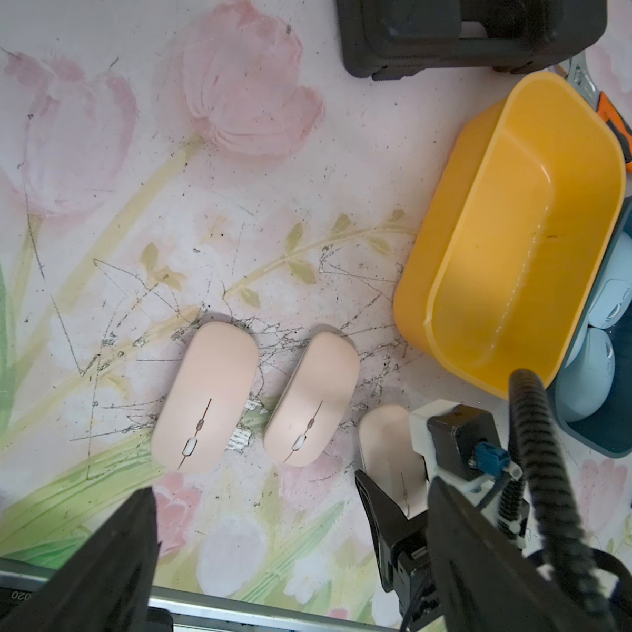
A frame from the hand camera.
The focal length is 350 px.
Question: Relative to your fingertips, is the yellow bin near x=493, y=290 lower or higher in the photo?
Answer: higher

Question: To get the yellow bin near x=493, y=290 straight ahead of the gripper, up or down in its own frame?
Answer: down

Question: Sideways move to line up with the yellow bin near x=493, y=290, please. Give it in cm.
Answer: 20.6 centimetres right

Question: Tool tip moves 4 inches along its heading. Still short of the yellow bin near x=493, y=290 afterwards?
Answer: yep

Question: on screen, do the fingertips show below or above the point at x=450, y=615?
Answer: above

